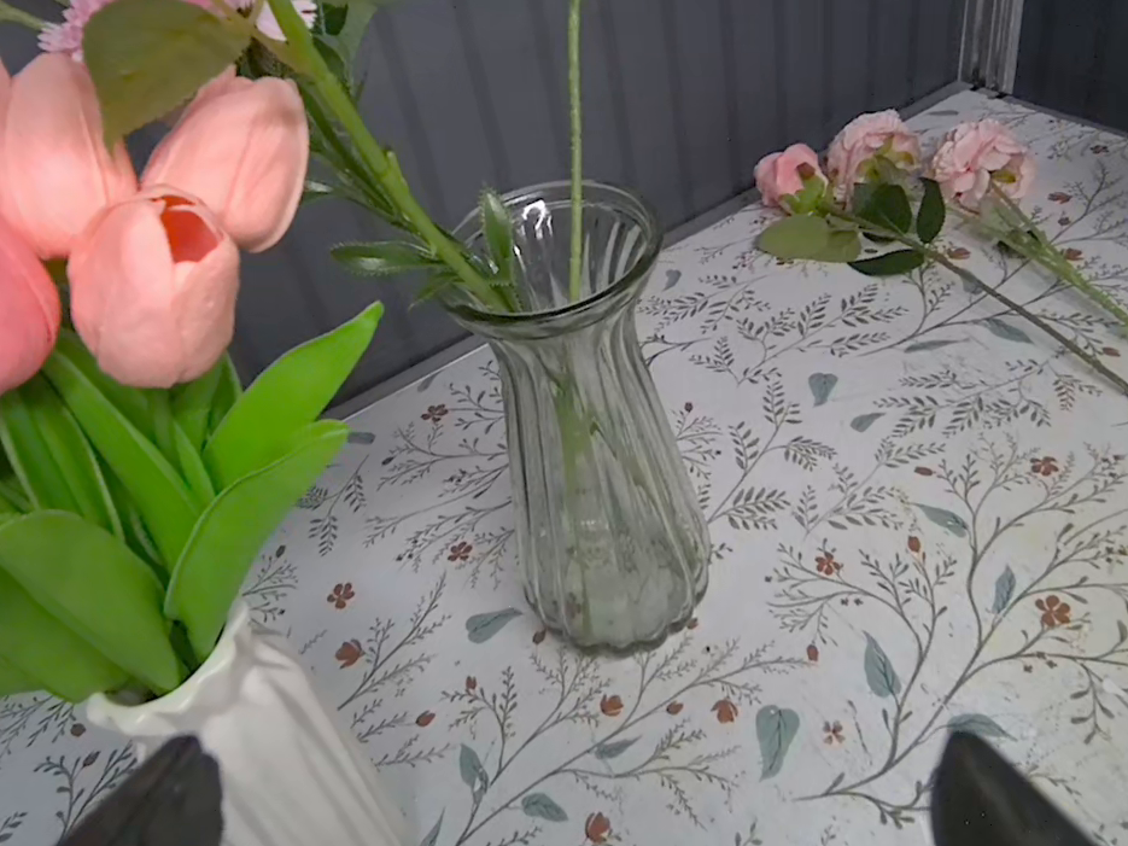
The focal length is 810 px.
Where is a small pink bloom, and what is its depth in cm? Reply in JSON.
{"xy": [152, 266], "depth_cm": 16.8}
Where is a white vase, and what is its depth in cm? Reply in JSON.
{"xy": [314, 829], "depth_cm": 28.7}
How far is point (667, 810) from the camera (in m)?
0.361
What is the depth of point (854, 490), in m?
0.471
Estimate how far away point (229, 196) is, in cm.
19.7
